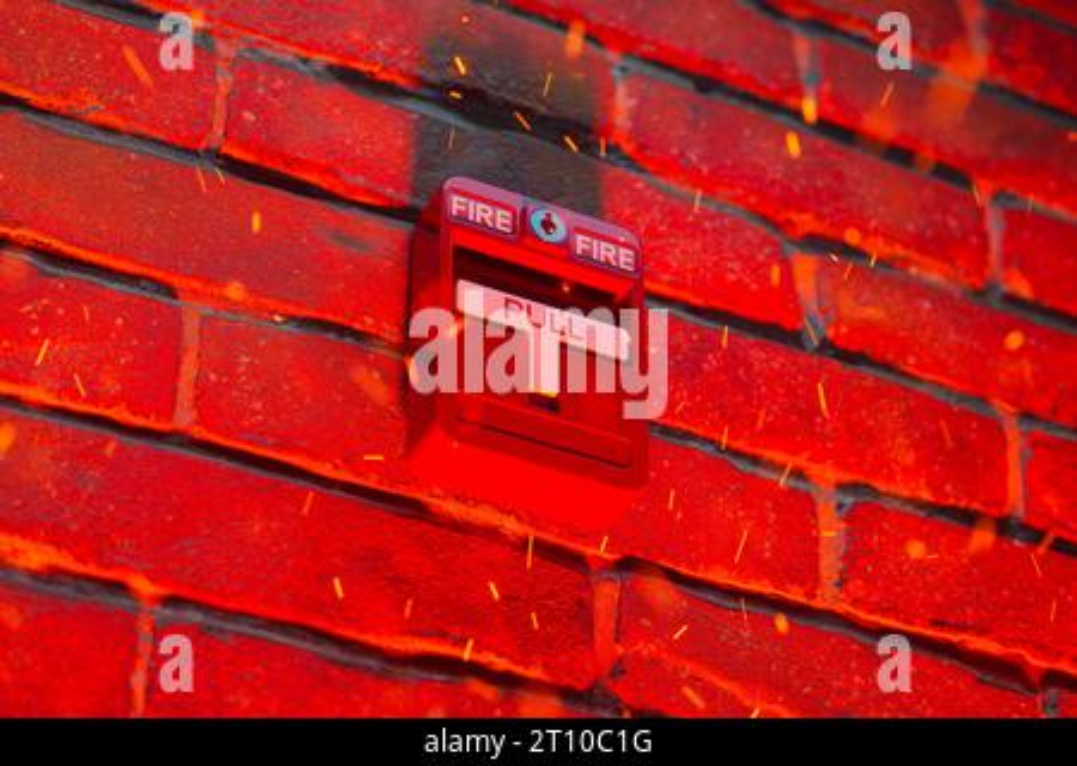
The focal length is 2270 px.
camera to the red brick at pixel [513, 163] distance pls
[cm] 86.3 cm
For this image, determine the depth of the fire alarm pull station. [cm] 78.7 cm
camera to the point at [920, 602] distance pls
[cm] 85.8 cm
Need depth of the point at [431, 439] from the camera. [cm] 76.3 cm
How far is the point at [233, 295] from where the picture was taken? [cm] 80.1 cm
